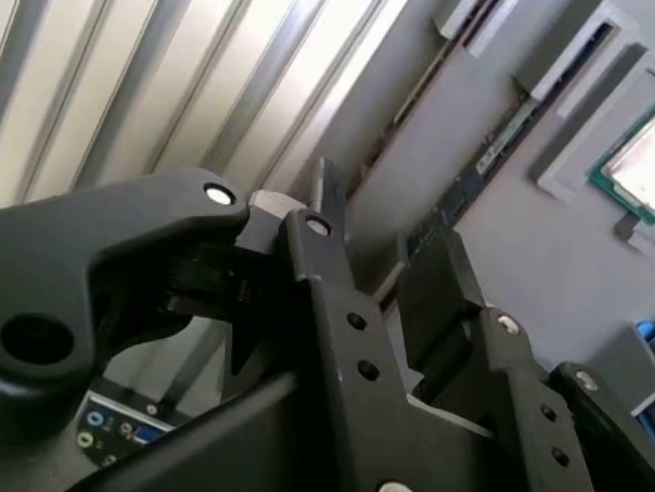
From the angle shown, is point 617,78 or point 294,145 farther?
point 294,145

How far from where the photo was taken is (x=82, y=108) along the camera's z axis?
22.4 cm

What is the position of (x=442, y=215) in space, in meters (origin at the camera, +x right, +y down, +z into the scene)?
(0.044, -0.012, 0.223)

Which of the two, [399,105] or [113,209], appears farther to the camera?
[399,105]

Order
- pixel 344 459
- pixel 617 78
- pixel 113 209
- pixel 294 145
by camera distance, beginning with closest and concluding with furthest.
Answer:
pixel 344 459 < pixel 113 209 < pixel 617 78 < pixel 294 145

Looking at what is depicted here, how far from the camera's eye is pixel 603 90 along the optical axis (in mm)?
197

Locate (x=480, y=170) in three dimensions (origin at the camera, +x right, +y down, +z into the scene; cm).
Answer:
(5.5, -2.7, 20.8)

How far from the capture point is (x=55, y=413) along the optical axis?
0.203 ft

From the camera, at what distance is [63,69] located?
217mm

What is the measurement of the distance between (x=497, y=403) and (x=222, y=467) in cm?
5.0

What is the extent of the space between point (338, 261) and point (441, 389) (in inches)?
1.42

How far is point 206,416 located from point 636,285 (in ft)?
0.747

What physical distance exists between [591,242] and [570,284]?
21 mm

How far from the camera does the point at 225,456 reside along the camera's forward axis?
6.7cm

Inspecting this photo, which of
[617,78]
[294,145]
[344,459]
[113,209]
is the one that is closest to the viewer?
[344,459]

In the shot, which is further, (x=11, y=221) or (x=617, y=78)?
(x=617, y=78)

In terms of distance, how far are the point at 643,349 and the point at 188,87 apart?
213 mm

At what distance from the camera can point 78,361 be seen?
0.207ft

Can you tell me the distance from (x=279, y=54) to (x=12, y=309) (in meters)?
0.165

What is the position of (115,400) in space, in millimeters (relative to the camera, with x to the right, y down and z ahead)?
(-104, 76, 294)

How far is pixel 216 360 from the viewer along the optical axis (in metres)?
0.287

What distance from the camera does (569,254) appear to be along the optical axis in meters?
0.240

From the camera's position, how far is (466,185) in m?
0.214
